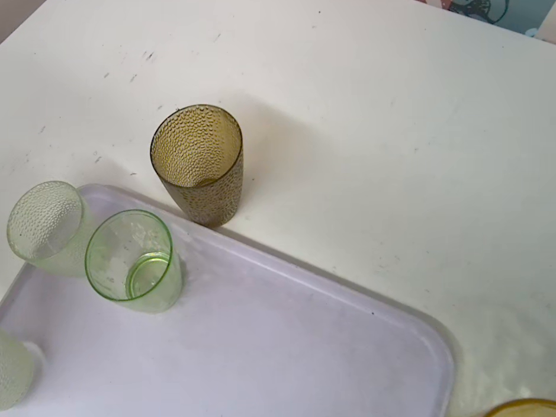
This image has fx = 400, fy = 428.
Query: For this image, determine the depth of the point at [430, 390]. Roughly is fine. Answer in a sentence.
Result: That's 33 cm.
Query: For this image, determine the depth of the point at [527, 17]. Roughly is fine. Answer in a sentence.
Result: That's 49 cm.
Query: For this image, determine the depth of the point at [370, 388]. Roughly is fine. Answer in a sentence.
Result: That's 33 cm.
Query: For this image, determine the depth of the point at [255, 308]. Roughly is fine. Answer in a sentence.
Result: That's 36 cm.
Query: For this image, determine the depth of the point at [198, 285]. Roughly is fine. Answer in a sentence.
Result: That's 37 cm.
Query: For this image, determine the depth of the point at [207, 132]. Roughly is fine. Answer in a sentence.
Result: That's 36 cm.
